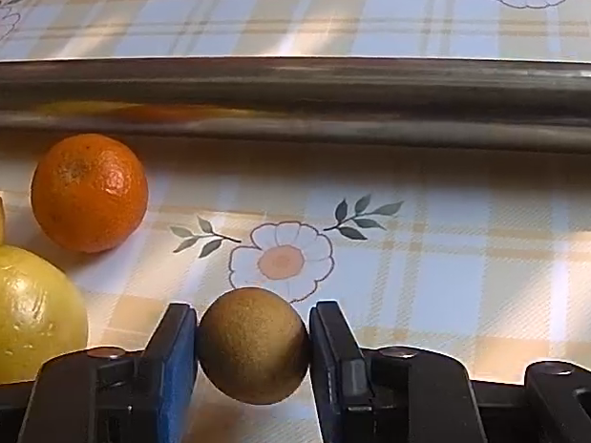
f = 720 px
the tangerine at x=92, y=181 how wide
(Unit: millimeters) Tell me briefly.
The breadth of the tangerine at x=92, y=181 is about 37 mm.
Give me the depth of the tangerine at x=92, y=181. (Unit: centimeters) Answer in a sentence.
Measured from the camera, the tangerine at x=92, y=181 is 21.0 cm away.
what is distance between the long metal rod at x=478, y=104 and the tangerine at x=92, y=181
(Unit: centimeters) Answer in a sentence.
Measured point to point, the long metal rod at x=478, y=104 and the tangerine at x=92, y=181 are 11.7 cm apart.
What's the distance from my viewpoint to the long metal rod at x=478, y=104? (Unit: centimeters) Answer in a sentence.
Measured from the camera, the long metal rod at x=478, y=104 is 20.2 cm away.
